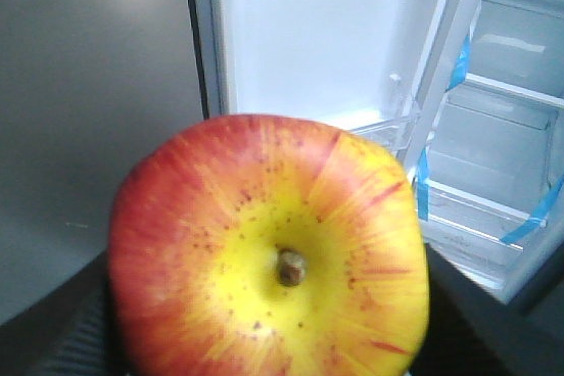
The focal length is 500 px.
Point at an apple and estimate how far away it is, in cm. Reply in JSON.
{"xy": [269, 263], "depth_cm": 9.9}
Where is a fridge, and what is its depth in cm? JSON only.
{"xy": [443, 41], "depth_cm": 79.4}
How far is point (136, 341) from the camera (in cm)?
9.2
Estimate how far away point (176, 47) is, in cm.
208.9
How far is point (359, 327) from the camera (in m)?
0.093
